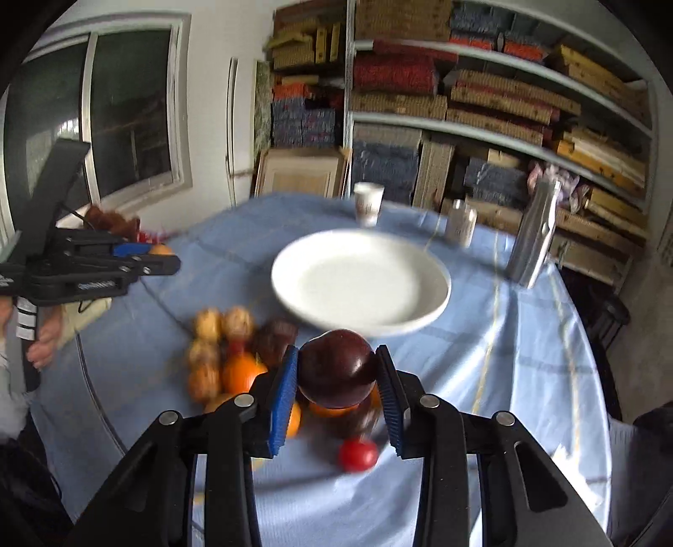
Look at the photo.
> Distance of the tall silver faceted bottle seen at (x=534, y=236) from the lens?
It's about 36.3 centimetres away.
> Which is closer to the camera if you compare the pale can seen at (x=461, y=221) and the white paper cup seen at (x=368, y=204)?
Should be the pale can.
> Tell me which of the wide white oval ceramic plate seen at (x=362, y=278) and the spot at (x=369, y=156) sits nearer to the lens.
It's the wide white oval ceramic plate seen at (x=362, y=278).
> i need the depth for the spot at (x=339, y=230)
I'd say 57.7 centimetres.
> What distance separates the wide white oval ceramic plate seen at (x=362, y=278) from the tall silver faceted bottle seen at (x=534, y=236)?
Around 33.0 centimetres.
